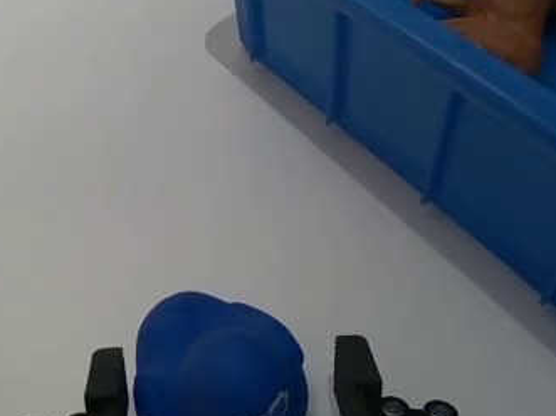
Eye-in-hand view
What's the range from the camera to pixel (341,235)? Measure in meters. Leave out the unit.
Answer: 0.227
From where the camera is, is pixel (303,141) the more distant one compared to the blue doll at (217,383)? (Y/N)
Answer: Y
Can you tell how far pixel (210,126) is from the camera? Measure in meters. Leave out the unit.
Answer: 0.256
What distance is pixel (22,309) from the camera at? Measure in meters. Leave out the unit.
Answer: 0.215
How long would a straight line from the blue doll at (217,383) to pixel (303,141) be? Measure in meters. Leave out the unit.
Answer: 0.118
